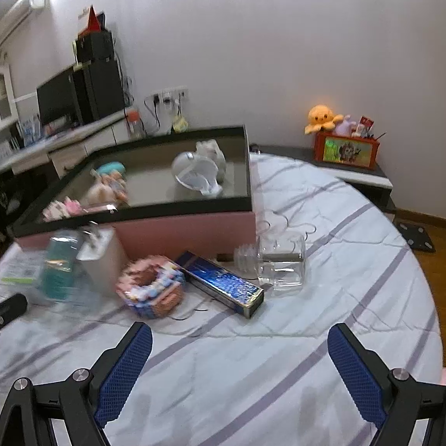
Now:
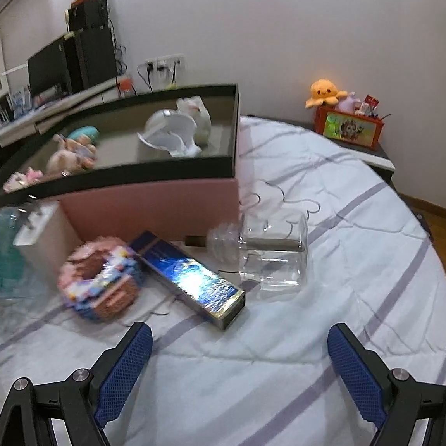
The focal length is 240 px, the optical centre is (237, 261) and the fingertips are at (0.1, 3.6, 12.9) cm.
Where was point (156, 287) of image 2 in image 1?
[196, 292]
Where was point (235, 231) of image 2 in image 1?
[253, 249]
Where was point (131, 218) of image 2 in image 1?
[173, 241]
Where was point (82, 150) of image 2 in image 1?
[115, 184]
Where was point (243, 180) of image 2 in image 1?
[256, 210]
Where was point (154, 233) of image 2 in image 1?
[192, 252]
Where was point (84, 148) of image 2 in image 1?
[117, 182]
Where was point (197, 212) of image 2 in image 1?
[224, 236]
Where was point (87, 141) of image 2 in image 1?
[118, 176]
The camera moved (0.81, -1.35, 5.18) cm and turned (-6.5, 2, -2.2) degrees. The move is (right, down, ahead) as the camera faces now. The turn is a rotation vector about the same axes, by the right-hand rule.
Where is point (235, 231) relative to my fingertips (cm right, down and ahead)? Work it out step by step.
In image 1: (253, 249)
Lens distortion: small
Corrected for the turn = (253, 249) rotated by (6.5, -2, 2.2) degrees = (246, 222)
Shift in x = 246 - 235 = 11 px
Pixels from centre = 246 - 237 = 9 px
Depth = (focal length * move right - pixels from centre * move ahead) / shift = (240 * 0.81 - 9 * 5.18) / 11 = (194.4 - 46.62) / 11 = 147.78 / 11 = 13.4 cm
Right of the camera = (x - centre x) * depth / focal length = (235 - 237) * 13.4 / 240 = -0.1 cm
Down from the camera = (y - centre y) * depth / focal length = (231 - 261) * 13.4 / 240 = -1.7 cm
From the fingertips = (right, down, depth) - fingertips = (-0.1, -1.7, 13.4) - (0.1, 3.6, 12.9) = (-0.2, -5.3, 0.5) cm
Between the fingers? no
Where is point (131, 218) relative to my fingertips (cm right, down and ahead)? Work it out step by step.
In image 1: (173, 241)
Lens distortion: too large to triangulate
Depth ≈ 13.7 cm
Right of the camera ≈ -6.6 cm
Down from the camera ≈ -2.7 cm
From the fingertips = (right, down, depth) - fingertips = (-6.6, -2.7, 13.7) - (0.1, 3.6, 12.9) = (-6.7, -6.3, 0.8) cm
Between the fingers? no
